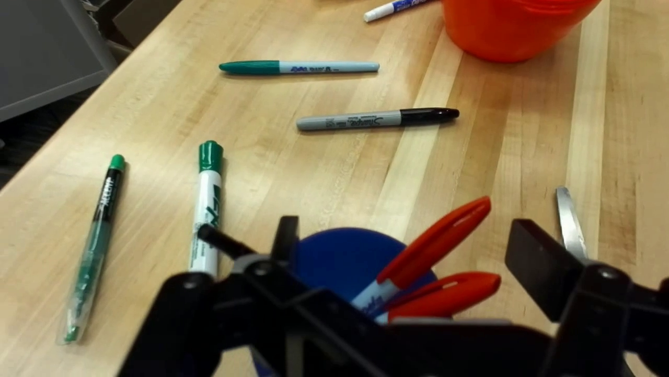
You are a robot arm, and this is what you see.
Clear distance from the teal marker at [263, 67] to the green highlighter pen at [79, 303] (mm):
113 mm
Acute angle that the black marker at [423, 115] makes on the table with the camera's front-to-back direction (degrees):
82 deg
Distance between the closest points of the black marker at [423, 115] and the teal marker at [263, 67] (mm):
52 mm
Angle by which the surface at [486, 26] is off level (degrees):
76 deg
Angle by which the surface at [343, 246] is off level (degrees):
2 deg
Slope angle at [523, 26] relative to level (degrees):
74 deg
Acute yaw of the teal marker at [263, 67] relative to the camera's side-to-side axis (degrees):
4 deg
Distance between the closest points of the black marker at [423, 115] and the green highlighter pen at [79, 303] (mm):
133 mm
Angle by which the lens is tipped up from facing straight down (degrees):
29 deg
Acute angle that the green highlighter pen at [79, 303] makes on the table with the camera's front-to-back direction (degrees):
4 deg
